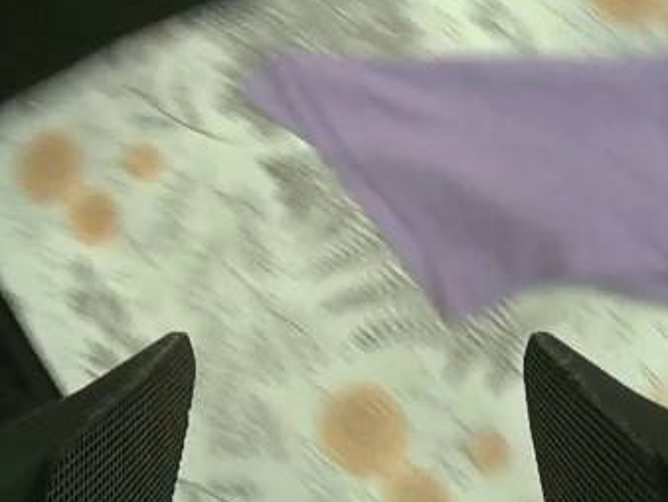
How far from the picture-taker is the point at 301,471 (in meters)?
0.357

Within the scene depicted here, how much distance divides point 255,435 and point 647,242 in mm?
197

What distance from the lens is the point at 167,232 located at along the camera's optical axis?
391 mm

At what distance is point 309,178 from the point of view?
1.234 feet

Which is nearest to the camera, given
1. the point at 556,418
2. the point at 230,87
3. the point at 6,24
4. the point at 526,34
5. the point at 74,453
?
the point at 74,453

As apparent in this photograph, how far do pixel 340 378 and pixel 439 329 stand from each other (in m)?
0.051

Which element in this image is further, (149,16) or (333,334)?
(333,334)

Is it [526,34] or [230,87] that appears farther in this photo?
[230,87]

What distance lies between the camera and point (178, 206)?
391 millimetres

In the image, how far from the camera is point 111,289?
394 mm

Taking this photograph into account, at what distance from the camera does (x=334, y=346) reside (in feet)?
1.185

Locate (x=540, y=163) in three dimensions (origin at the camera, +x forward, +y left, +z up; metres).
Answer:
(0.348, -0.094, 0.040)

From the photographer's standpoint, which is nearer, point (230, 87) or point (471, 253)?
point (471, 253)

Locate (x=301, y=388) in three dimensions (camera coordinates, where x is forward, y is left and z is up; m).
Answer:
(0.363, 0.015, -0.064)

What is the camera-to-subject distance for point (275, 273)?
0.374 meters

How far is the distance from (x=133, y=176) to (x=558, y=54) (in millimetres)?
217

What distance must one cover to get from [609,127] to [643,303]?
3.14 inches

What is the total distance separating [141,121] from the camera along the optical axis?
404 mm

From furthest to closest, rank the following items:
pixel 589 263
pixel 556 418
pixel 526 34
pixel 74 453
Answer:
1. pixel 526 34
2. pixel 589 263
3. pixel 556 418
4. pixel 74 453

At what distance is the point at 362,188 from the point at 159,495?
0.837ft

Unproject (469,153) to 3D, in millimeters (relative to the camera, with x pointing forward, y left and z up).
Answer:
(358, -63, 45)

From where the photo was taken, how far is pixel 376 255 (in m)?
0.362

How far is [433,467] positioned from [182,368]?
0.226 metres
